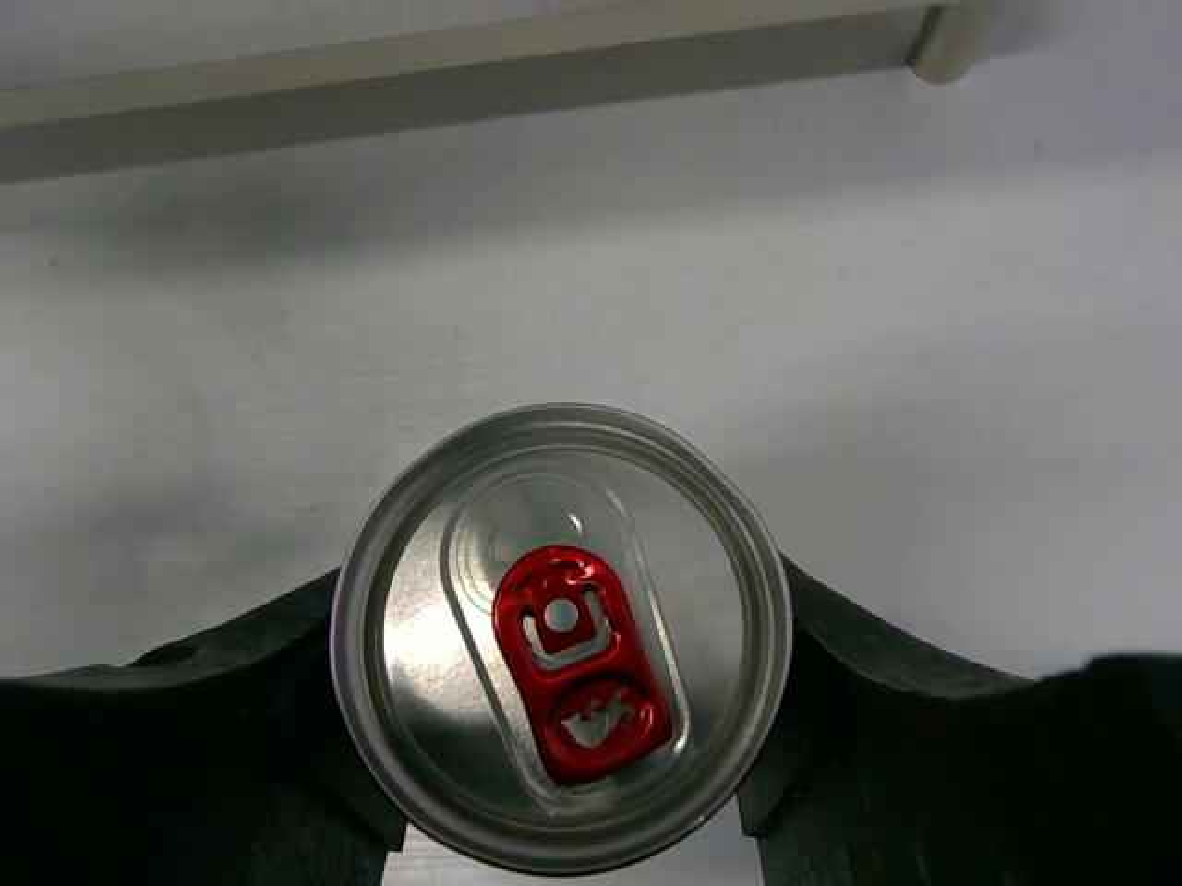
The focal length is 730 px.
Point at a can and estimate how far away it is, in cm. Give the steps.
Location: (564, 610)
Edges: (389, 793), (732, 488)
Size in the image = √((732 - 389)² + (793 - 488)²) = 459 px
Physical size ≈ 5.1 cm
Depth = focal length · physical size / size in the image = 730 · 5.1 / 459 = 8.1 cm
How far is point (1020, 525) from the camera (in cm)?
24.8
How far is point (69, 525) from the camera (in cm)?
26.9
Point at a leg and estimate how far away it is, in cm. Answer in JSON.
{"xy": [953, 28], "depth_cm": 27.1}
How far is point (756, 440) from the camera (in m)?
0.261
